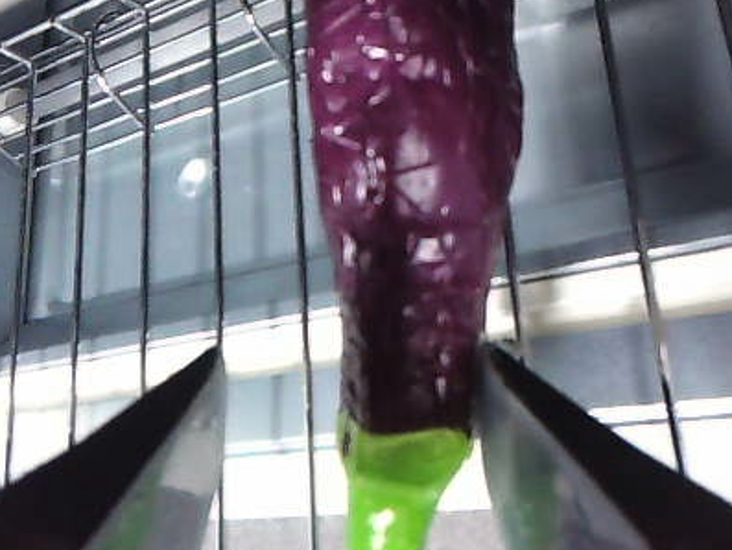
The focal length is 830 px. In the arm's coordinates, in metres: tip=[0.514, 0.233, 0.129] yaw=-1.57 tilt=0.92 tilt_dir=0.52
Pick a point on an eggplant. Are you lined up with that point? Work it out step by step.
Eggplant: pixel (415, 154)
Going straight down, the gripper lands at: (357, 366)
Gap right in the picture ≈ 0.027 m
Gap up in the picture ≈ 0.019 m
Picture right, in the arm's axes = (cos(yaw), sin(yaw)) = (cos(-1.57), sin(-1.57)) = (0.001, -1.000)
Picture up, in the arm's axes = (-sin(yaw), cos(yaw)) = (1.000, 0.001)
Move = gap right · picture right + gap up · picture up = 0.027 · (0.001, -1.000) + 0.019 · (1.000, 0.001) = (0.019, -0.027) m
New position = tip + move = (0.514, 0.233) + (0.019, -0.027) = (0.533, 0.206) m
Distance to move = √(0.019² + (-0.027)²) = 0.033 m
Lined up (within 0.02 m)? 0.033 ≥ 0.02, so no
